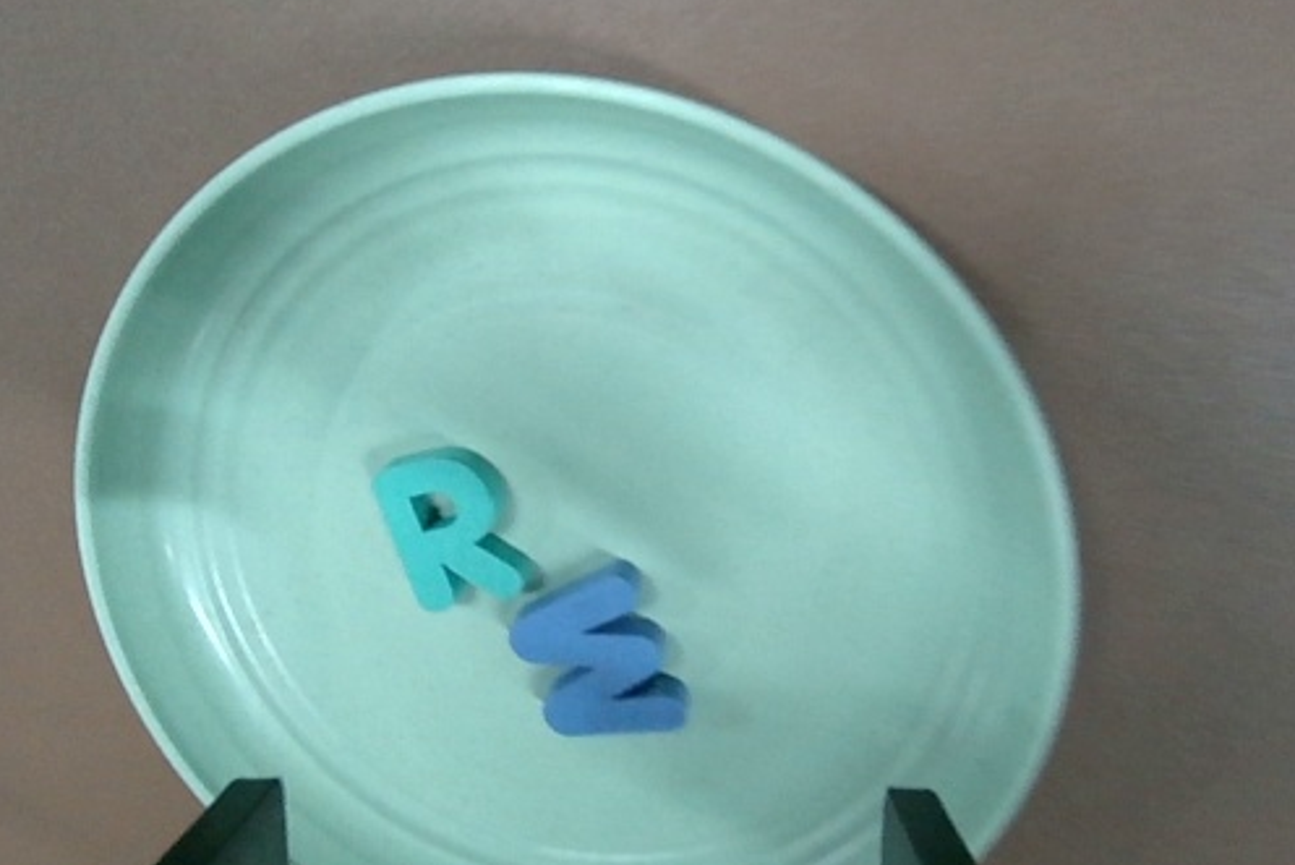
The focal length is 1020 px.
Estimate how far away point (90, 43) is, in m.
0.202
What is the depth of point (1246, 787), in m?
0.214
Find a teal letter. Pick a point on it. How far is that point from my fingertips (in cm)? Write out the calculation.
Where the fingertips would meet: pixel (586, 838), depth ~ 16.4 cm
Teal letter: pixel (442, 497), depth ~ 21.6 cm
Ahead = object depth - fingertip depth = 21.6 - 16.4 = 5.2 cm
Right of the fingertips ~ -3.4 cm
Down from the fingertips ~ -5.3 cm
Straight-line distance = sqrt(ahead**2 + right**2 + down**2) = sqrt(5.2**2 + (-3.4)**2 + (-5.3)**2) = 8.2 cm
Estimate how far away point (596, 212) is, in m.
0.190
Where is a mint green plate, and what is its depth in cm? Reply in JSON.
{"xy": [721, 377], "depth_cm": 19.9}
